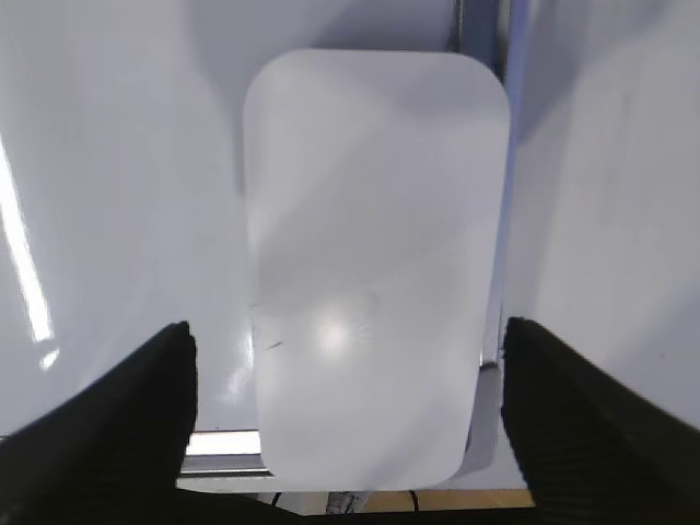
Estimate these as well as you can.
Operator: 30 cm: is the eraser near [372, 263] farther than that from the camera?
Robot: Nope.
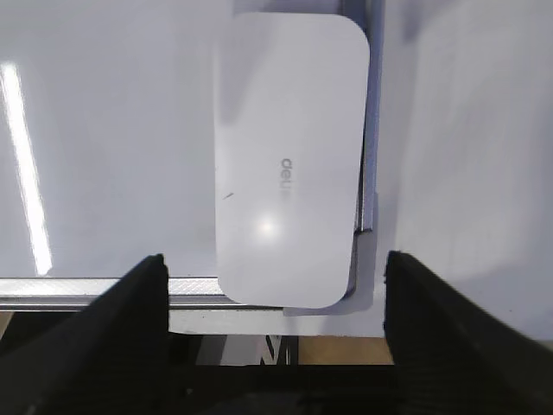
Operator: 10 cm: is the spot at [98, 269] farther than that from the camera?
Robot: Yep.
